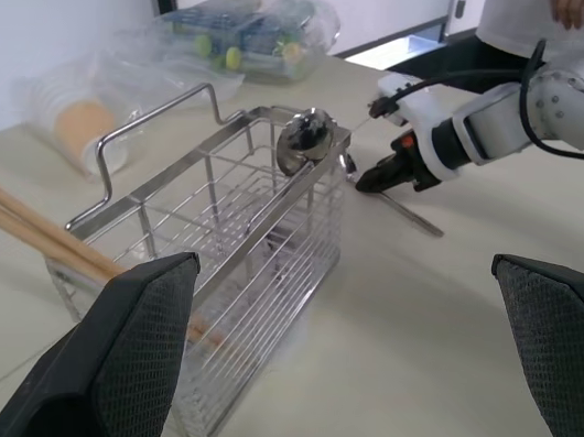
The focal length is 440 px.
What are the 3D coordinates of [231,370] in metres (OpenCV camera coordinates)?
(-0.041, 0.105, 0.300)

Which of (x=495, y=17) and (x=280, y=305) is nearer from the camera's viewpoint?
(x=280, y=305)

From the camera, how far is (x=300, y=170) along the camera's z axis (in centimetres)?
27.5

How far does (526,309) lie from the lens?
0.086 meters

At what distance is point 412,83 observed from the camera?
40.8cm

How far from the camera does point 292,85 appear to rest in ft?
2.357

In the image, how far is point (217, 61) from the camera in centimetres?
70.7

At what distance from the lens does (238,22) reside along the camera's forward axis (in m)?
0.724

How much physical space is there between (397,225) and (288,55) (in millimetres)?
384

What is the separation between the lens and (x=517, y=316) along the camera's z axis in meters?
0.091

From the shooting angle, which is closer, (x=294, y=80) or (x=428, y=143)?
(x=428, y=143)

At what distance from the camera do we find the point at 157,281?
0.079 metres

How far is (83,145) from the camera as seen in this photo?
515 mm

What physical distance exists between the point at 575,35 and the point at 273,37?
604 mm

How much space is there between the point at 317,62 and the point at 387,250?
0.475 m

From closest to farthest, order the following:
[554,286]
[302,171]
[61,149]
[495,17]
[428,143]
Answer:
[554,286] → [302,171] → [428,143] → [61,149] → [495,17]

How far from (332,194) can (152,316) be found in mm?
244

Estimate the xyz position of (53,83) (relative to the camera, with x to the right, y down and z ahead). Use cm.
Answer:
(-30.4, -17.3, 57.3)

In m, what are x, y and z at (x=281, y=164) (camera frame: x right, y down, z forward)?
(-0.006, -0.034, 0.277)

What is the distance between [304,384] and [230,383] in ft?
0.168

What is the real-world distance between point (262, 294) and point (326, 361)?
76mm

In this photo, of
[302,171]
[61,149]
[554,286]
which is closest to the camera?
[554,286]
